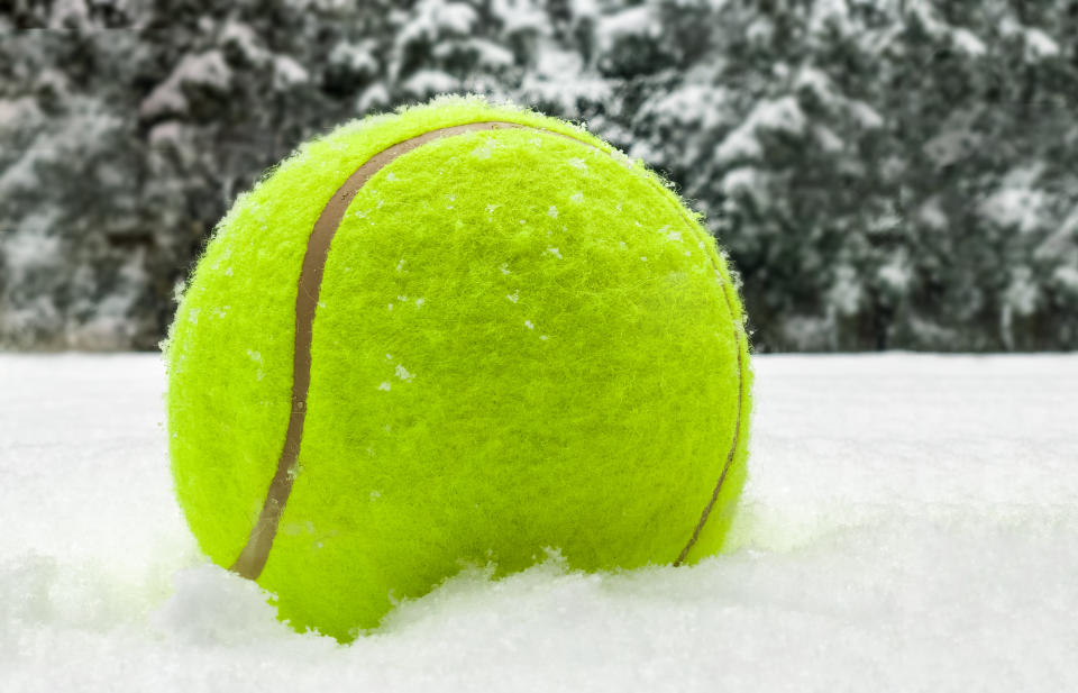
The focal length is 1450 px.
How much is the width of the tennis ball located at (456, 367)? 6.6 centimetres
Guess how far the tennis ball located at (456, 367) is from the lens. 16.0 centimetres
